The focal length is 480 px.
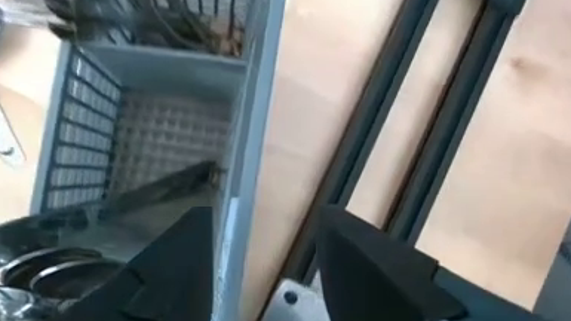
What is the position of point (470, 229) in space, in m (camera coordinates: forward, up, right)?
(0.376, -0.050, 0.134)

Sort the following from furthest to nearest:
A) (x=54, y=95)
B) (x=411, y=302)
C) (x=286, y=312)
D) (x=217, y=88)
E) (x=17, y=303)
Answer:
(x=286, y=312), (x=217, y=88), (x=54, y=95), (x=17, y=303), (x=411, y=302)

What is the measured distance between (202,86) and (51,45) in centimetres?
13.8

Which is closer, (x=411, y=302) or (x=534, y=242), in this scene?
(x=411, y=302)

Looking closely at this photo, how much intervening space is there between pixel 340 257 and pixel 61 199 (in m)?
0.19

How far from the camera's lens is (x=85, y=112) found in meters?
0.25

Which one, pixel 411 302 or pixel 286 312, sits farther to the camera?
pixel 286 312

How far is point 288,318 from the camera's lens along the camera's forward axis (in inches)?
13.14

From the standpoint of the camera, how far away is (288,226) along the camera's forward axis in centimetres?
35.2

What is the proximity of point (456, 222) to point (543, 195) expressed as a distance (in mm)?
70

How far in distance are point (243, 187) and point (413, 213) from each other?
0.23 metres

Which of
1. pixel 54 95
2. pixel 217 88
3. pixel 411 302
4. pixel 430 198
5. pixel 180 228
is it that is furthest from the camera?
pixel 430 198

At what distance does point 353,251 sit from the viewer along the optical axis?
87 mm

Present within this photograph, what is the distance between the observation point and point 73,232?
20.7 cm

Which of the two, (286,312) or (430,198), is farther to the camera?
(430,198)

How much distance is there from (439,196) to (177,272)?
327 mm

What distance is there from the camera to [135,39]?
238 mm

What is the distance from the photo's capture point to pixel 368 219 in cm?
36.2

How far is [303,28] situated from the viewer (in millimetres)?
361

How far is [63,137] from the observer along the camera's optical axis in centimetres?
22.0

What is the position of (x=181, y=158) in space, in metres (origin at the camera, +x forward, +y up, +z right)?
(0.342, 0.002, -0.076)

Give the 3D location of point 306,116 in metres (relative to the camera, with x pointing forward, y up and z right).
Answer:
(0.358, 0.032, 0.014)

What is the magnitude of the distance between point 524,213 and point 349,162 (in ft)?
0.45
